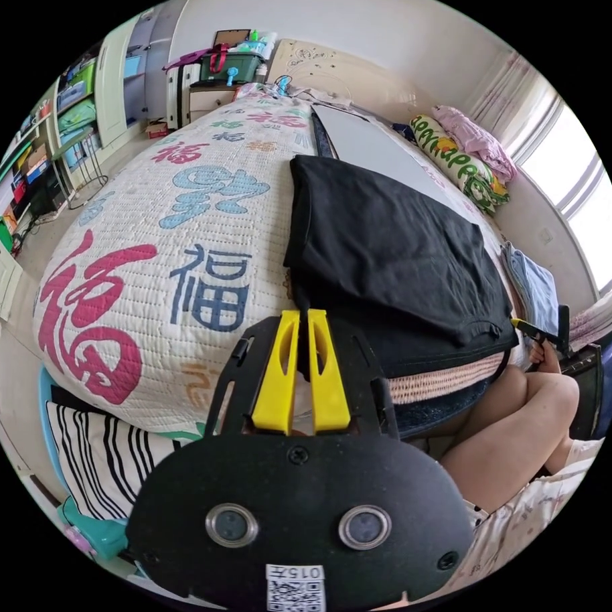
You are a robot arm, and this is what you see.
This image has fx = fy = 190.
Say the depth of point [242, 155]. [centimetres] 30.3 cm
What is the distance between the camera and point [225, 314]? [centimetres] 17.0 cm
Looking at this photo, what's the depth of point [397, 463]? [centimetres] 4.1 cm
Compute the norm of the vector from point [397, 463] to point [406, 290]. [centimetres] 22.4 cm
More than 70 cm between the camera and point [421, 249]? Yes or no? No
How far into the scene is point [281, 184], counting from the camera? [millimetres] 282 mm
